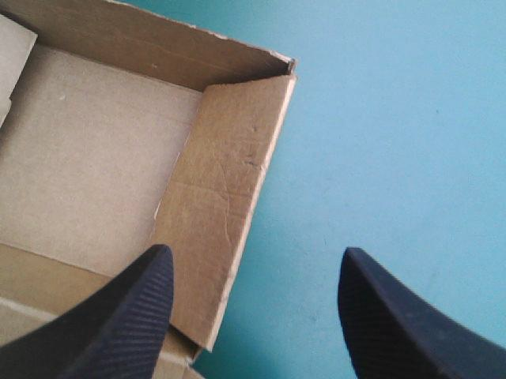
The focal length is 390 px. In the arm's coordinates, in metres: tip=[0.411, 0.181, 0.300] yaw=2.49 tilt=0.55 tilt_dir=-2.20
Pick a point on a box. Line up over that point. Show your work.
Box: at (141, 118)
Where the gripper would land: (254, 254)
Offset right in the image ~ -0.101 m
Offset up in the image ~ 0.116 m
Image right, in the arm's axes = (cos(yaw), sin(yaw)) = (cos(2.49), sin(2.49)) = (-0.795, 0.606)
Image up, in the arm's axes = (-sin(yaw), cos(yaw)) = (-0.606, -0.795)
Move = offset right * image right + offset up * image up = -0.101 * (-0.795, 0.606) + 0.116 * (-0.606, -0.795) = (0.010, -0.153) m
Target = tip + move = (0.411, 0.181) + (0.010, -0.153) = (0.421, 0.028) m
Distance to move = sqrt(0.010**2 + (-0.153)**2) = 0.153 m
Already lined up (within 0.02 m)? 0.153 >= 0.02, so no
